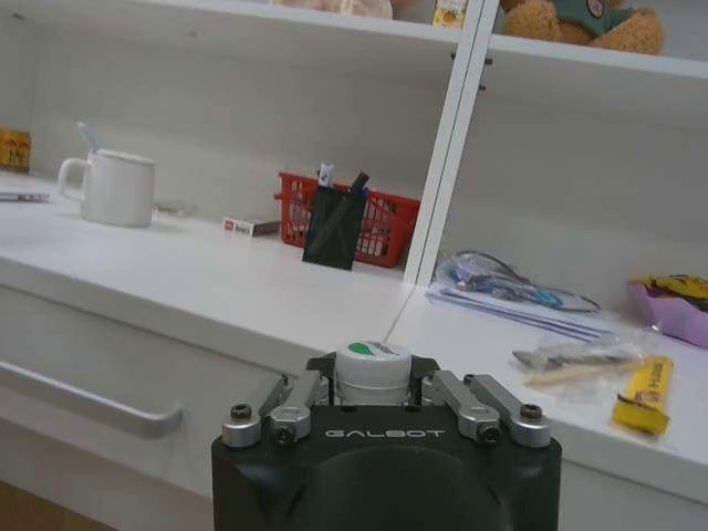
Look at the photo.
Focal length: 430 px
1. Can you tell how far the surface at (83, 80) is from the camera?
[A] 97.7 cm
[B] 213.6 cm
A
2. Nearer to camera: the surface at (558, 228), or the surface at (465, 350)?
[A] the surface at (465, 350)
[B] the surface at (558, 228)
A
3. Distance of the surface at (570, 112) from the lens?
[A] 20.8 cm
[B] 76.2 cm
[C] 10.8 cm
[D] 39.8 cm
B
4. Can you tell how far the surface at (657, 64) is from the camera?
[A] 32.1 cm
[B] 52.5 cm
B
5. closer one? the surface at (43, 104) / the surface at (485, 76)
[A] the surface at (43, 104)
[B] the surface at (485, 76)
B
